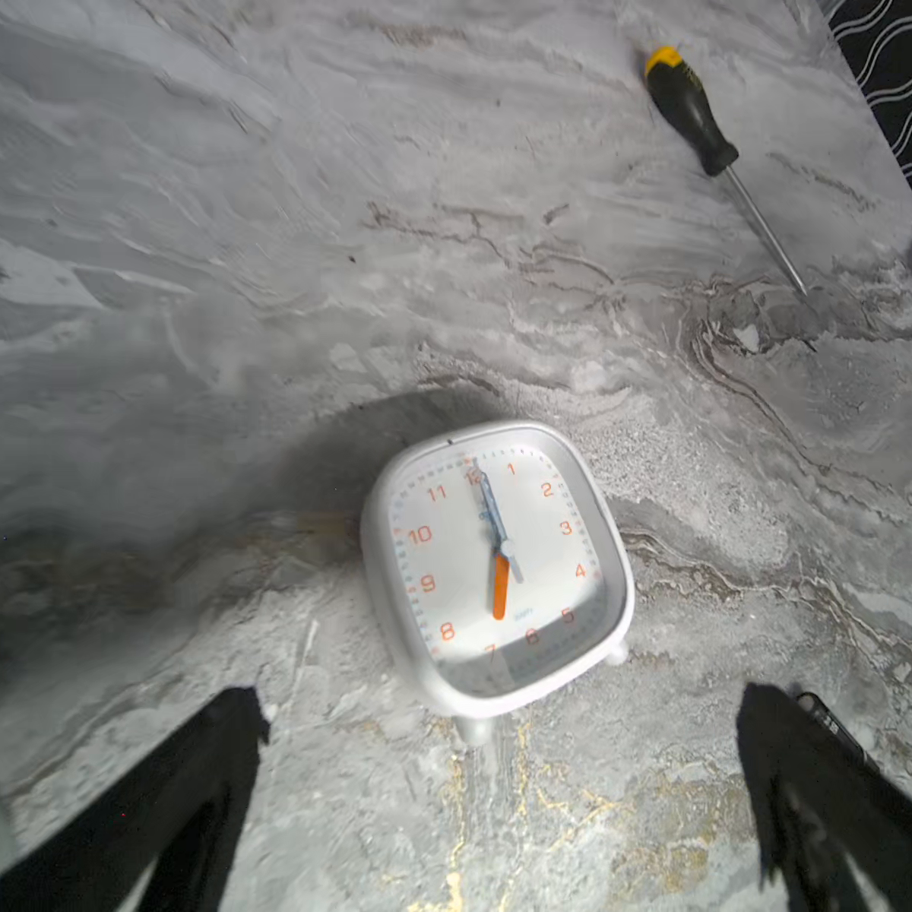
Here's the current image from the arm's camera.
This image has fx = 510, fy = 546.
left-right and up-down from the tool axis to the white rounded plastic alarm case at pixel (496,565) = left: 0.3 centimeters, down: 3.6 centimeters
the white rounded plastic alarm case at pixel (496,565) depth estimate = 18.6 centimeters
